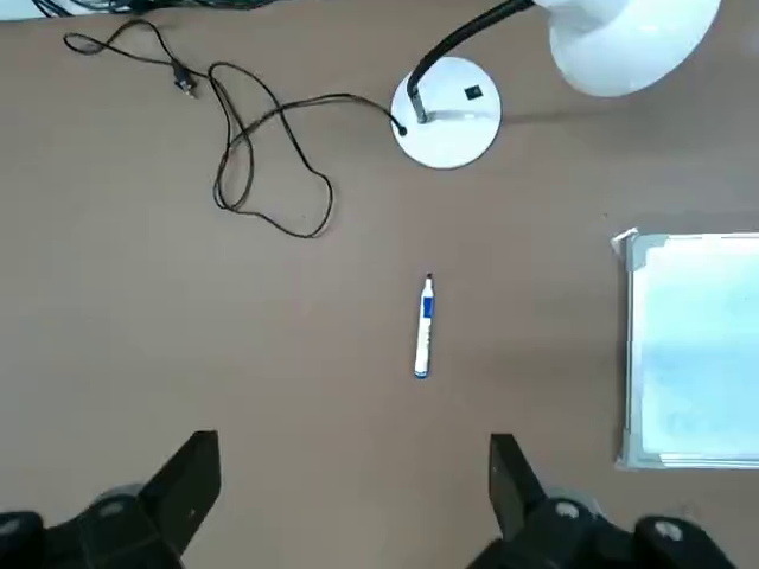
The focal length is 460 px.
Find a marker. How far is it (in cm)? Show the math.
Pixel: (428, 293)
Edge pixels: (420, 378), (428, 274)
Size in the image = √((428 − 420)² + (378 − 274)²) = 104 px
True size ≈ 13.8 cm
Distance from the camera = focal length × true size / size in the image = 460 × 13.8 / 104 = 61.0 cm
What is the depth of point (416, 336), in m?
0.615
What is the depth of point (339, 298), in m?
0.622
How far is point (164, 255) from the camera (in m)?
0.641
